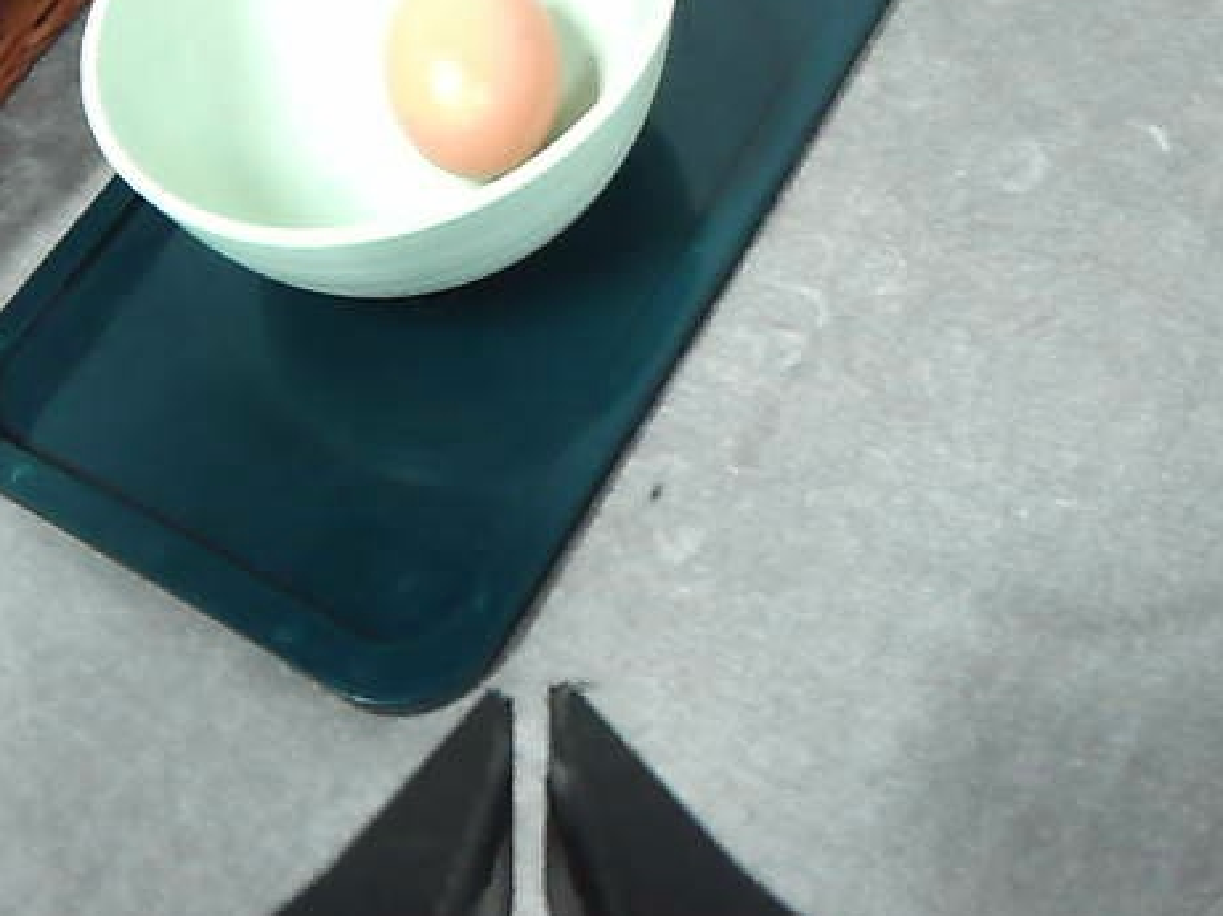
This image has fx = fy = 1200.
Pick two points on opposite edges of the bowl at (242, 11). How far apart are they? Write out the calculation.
True span ≈ 12.8 cm
Edge pixels: (83, 51), (664, 51)
Apparent span = 664 - 83 = 581 px
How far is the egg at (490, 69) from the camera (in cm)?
28.2
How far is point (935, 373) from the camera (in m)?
0.264
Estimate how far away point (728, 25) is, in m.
0.314
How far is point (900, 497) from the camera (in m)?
0.253
